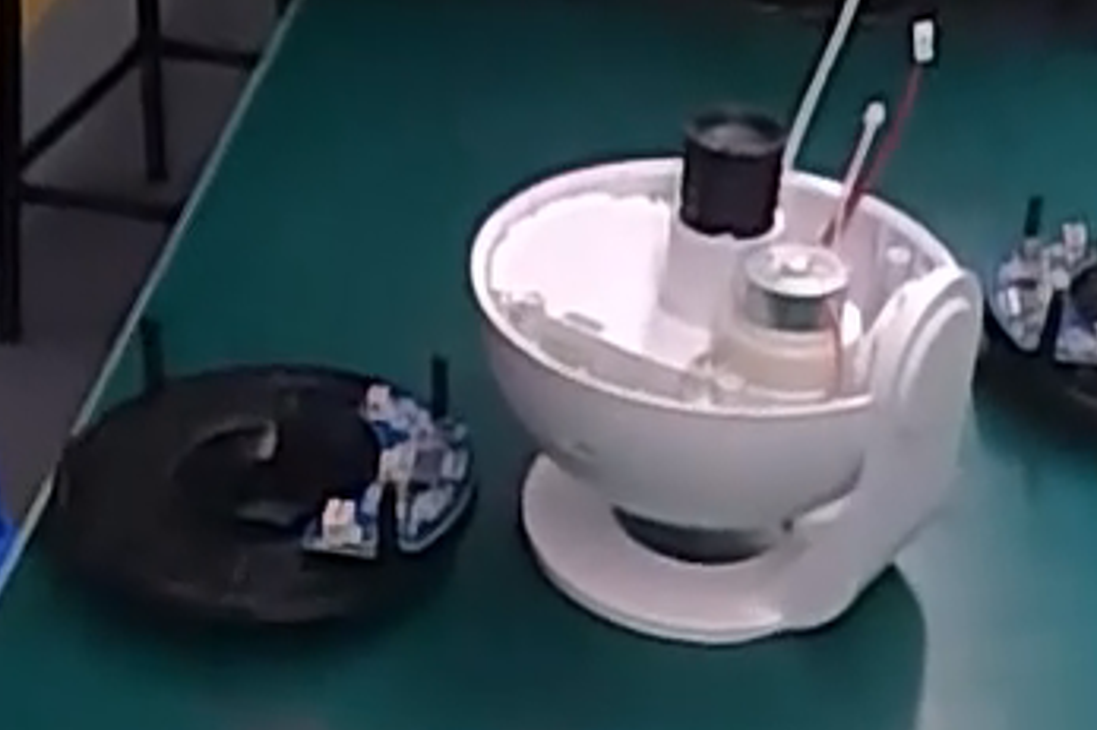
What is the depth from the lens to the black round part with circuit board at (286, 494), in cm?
52.1
